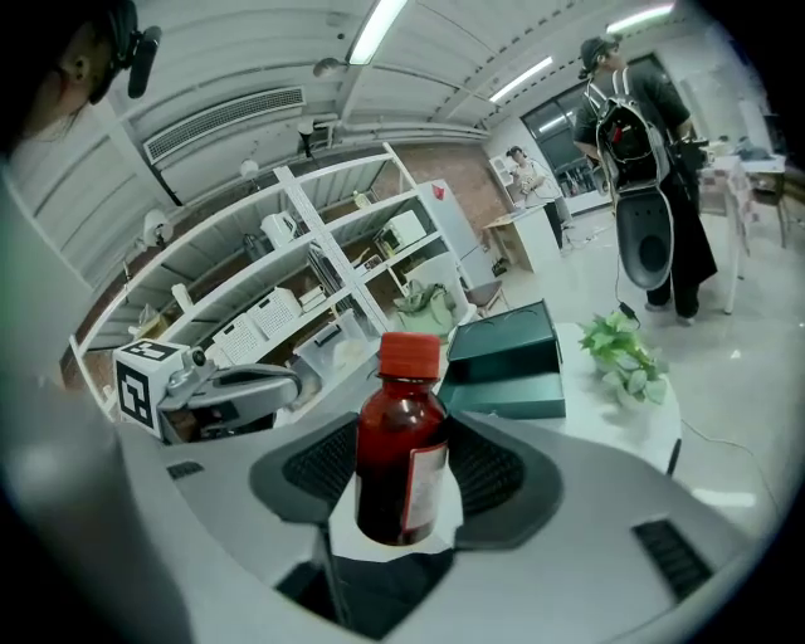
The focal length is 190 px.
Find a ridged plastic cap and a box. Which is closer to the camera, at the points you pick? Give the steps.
Ridged plastic cap: at (411, 355), depth: about 9.6 cm
Box: at (503, 342), depth: about 37.4 cm
Compare the depths: 9.6 < 37.4
Closer to the camera: ridged plastic cap
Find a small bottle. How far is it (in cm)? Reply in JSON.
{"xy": [398, 440], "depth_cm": 8.8}
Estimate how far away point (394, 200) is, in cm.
138.4
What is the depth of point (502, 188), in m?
3.284
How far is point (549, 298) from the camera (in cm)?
153.1
